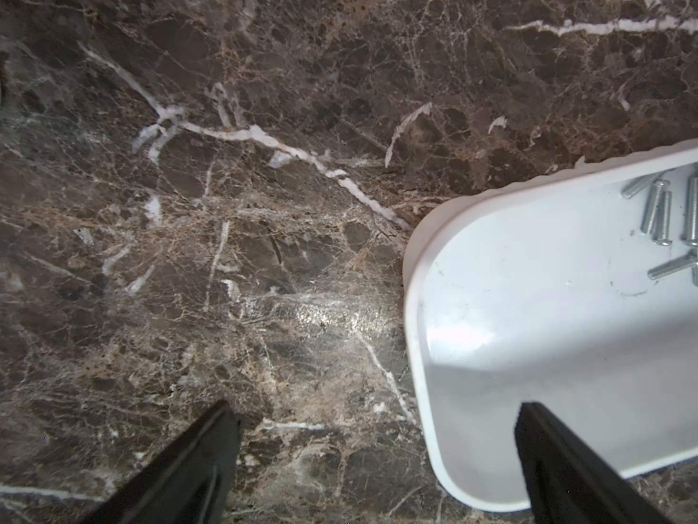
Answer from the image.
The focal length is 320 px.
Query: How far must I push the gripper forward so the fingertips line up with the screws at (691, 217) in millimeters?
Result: 135mm in the pointing direction.
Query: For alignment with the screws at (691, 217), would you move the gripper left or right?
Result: Right, no doubt.
